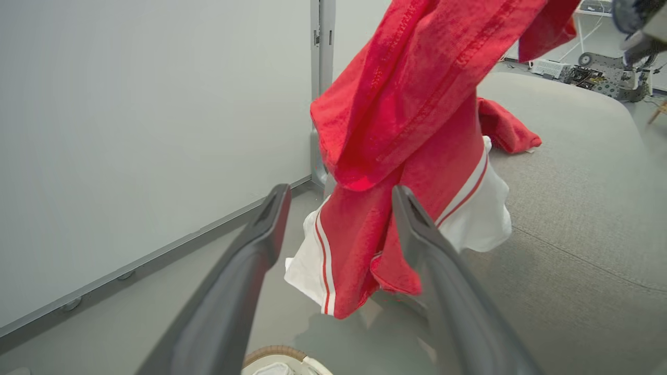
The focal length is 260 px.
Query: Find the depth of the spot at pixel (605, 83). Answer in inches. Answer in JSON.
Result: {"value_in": 87.8}
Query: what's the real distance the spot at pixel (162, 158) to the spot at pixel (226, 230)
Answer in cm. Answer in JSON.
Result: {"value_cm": 29.7}
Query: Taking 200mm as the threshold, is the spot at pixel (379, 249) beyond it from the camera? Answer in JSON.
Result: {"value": true}
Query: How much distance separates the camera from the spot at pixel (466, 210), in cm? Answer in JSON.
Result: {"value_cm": 22.7}
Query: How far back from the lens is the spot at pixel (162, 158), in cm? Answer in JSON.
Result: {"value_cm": 50.6}
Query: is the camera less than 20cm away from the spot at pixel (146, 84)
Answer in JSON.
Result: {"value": false}
